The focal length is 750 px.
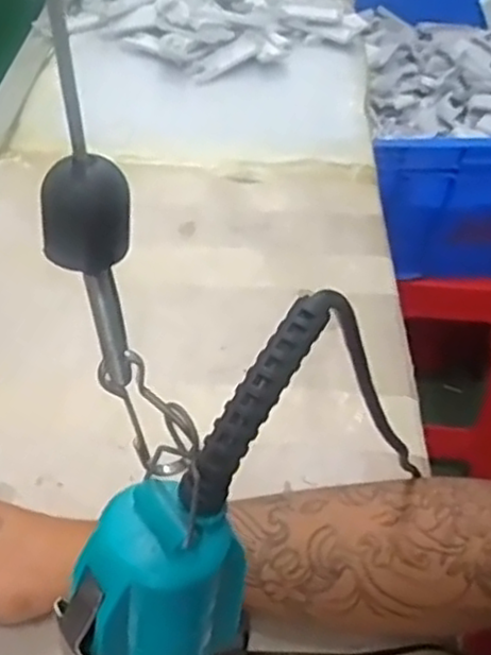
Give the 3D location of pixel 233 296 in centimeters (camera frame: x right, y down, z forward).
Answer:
(-1.2, -2.5, 63.0)

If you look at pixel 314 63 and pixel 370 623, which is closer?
pixel 370 623

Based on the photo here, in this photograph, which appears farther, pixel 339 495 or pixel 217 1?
pixel 217 1

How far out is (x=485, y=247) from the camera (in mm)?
1047

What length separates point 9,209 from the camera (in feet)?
2.290

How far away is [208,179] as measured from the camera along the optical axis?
74.7 cm

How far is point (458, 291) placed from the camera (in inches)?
42.94

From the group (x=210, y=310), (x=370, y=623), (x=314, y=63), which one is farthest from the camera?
(x=314, y=63)

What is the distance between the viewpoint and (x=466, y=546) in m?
0.391

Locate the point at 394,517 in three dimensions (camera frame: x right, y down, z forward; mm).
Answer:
(79, 102, 402)

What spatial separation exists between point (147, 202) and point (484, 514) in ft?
1.475

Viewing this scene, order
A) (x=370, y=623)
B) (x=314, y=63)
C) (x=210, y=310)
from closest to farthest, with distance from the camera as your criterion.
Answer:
(x=370, y=623)
(x=210, y=310)
(x=314, y=63)

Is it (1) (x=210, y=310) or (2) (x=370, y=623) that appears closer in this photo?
(2) (x=370, y=623)

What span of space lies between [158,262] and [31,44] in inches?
18.95

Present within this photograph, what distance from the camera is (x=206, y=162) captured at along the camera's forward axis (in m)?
0.780

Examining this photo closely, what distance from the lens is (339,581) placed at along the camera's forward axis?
0.394 metres

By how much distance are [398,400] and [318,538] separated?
0.598 ft

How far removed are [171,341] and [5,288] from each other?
15.2 centimetres

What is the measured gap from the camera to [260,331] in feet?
1.970

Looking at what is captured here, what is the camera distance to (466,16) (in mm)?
1275

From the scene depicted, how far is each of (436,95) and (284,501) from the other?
3.101 feet

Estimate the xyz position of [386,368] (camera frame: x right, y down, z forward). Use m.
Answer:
(0.105, 0.032, 0.572)

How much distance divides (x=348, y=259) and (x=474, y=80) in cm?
67.5
